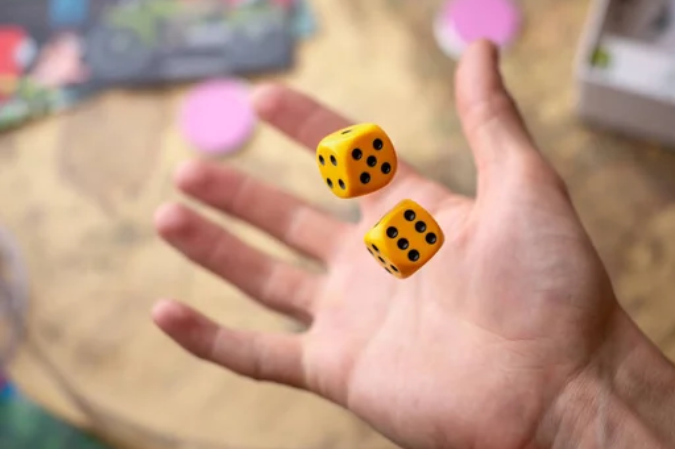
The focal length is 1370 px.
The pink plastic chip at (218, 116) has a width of 32 mm.
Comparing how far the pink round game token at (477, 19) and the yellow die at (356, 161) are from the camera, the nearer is the yellow die.
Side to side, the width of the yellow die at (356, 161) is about 19 mm.
